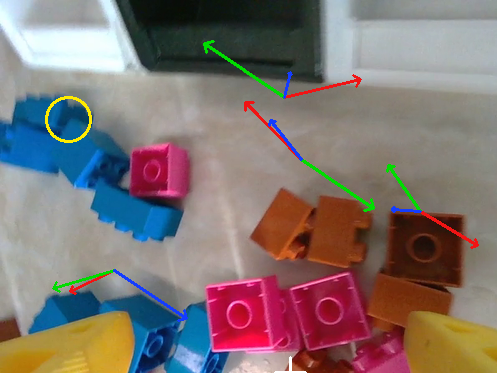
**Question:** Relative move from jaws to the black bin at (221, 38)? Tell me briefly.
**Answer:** Head 2.6 centimeters to the left, 7.7 centimeters up and 13.6 centimeters forward.

